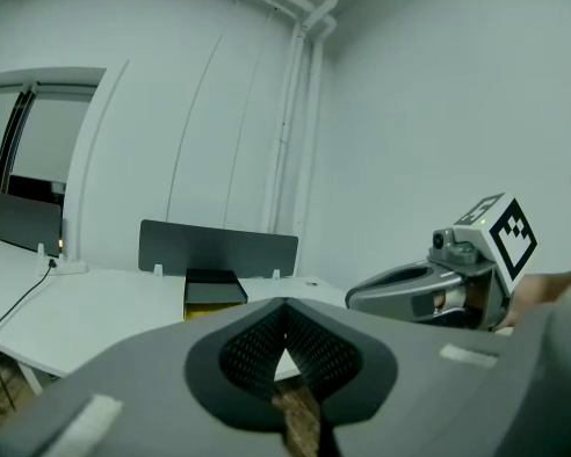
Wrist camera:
[request] Distance of the spot at x=356, y=146 from the lens?
[reply] 39.9 inches
[request] Distance, the spot at x=141, y=242 to the spot at x=237, y=162?
[reply] 25.1 inches
[request] How far back from the lens is the spot at x=275, y=207?
[reply] 38.5 inches
[request] Measure the spot at x=335, y=69 to the spot at x=224, y=296, straight line.
[reply] 76.6 inches
[request] Is the spot at x=224, y=296 more than 30 inches from where the picture was taken? (Y/N)
[reply] N
[request] Say the depth of the spot at x=237, y=162.
[reply] 36.5 inches
